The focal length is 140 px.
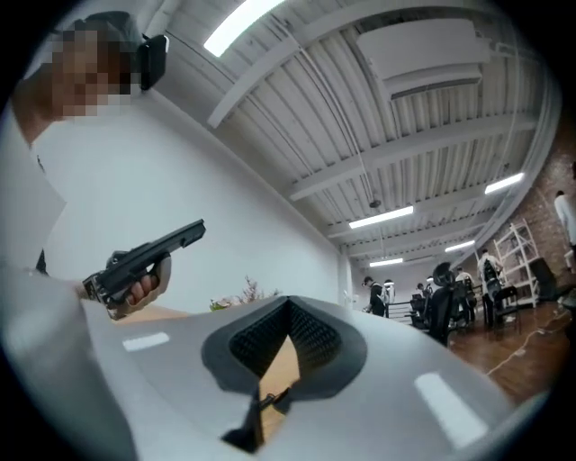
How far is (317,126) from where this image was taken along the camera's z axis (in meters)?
1.59

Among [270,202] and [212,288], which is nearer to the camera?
[212,288]

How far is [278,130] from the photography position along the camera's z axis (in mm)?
1698

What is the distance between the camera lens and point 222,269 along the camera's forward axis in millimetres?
1337

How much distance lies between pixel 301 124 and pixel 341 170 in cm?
88.7

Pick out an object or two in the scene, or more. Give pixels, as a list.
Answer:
- raised handset (171,240)

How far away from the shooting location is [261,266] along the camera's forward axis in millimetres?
1783

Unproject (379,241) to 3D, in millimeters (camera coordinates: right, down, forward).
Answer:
(2968, 392, 4052)

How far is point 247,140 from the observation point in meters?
1.86

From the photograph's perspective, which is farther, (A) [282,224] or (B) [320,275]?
(B) [320,275]

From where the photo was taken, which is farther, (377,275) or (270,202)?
(377,275)

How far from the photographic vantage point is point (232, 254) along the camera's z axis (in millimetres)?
1480

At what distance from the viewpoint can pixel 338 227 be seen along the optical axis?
11.759 feet

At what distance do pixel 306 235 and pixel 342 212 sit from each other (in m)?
1.14

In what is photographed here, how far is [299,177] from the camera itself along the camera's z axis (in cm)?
245.2

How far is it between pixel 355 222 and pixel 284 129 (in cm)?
201.2

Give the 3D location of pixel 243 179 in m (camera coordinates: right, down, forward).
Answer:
(-0.679, -0.730, 1.838)

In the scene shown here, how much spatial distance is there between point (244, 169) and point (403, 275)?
6.47 meters
